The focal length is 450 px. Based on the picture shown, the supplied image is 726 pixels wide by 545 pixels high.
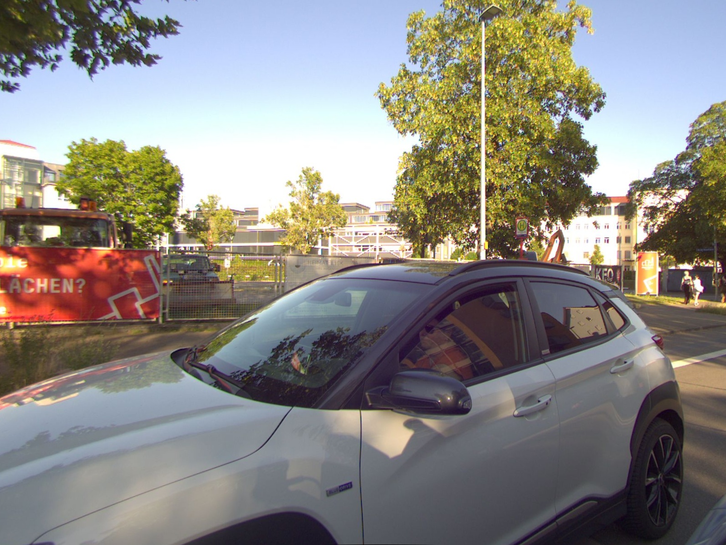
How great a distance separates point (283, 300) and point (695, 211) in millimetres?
51023

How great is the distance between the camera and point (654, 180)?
37653mm

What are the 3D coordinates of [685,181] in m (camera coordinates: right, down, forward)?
(25.94, -7.02, 35.18)

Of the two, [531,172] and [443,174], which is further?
[443,174]

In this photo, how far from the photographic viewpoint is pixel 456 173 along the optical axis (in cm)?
1641

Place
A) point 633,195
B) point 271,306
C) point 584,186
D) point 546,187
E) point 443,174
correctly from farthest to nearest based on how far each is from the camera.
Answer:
point 633,195 > point 443,174 > point 546,187 > point 584,186 > point 271,306

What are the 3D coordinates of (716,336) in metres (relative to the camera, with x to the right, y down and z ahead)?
(9.02, 1.58, 11.17)

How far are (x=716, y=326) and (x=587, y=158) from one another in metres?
6.53

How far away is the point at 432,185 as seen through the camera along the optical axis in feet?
51.5

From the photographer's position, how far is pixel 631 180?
39141 millimetres

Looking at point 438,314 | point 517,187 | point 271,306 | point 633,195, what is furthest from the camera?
point 633,195

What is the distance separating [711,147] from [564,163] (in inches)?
378

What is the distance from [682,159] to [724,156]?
766 inches

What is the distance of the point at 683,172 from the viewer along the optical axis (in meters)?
35.6

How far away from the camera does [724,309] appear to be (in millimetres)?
17980

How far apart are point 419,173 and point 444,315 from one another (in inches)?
560

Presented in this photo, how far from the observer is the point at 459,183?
15.8 metres

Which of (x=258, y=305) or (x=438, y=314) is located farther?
(x=438, y=314)

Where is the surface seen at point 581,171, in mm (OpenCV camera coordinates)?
(8178, -3619, 16521)

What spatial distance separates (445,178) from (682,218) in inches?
1219

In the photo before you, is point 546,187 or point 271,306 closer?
point 271,306

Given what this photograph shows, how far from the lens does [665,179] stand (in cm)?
3777

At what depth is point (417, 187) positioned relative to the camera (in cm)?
1690
